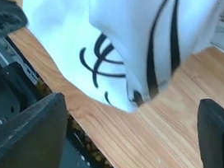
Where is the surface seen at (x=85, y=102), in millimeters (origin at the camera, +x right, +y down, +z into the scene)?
(-22, 15, 305)

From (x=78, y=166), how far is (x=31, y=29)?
0.145m

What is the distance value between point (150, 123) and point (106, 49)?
3.35 inches

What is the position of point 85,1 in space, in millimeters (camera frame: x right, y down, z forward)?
(-14, -46, 196)

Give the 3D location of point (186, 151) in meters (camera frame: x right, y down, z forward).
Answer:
(0.051, 0.045, 0.240)

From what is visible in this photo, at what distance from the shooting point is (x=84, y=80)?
7.98 inches

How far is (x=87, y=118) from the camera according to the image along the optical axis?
30.4 centimetres

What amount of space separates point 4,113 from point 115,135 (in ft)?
0.487

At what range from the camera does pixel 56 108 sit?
136mm

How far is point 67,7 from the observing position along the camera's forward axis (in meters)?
0.206

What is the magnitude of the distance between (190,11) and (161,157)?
155 millimetres

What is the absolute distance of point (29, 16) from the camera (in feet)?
0.740

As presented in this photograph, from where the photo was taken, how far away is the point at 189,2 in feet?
0.394

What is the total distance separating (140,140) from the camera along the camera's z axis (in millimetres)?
267

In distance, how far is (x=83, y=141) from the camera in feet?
1.037

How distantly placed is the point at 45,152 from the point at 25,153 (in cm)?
1.9

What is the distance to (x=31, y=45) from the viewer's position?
0.351 m
